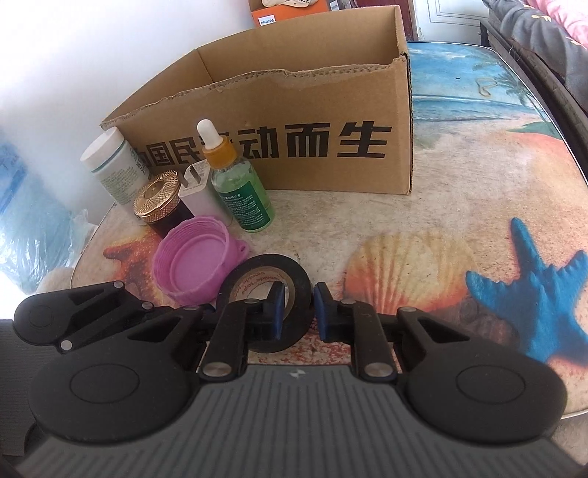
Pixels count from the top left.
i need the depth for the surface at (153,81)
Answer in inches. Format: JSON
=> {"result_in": 11.8}
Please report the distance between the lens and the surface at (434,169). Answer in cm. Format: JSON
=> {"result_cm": 21.7}
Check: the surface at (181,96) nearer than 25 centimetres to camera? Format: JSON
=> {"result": true}
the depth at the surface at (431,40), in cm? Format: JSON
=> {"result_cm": 148.5}
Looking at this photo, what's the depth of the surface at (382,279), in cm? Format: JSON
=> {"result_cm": 17.3}
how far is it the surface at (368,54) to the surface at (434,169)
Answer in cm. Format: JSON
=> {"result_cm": 19.7}
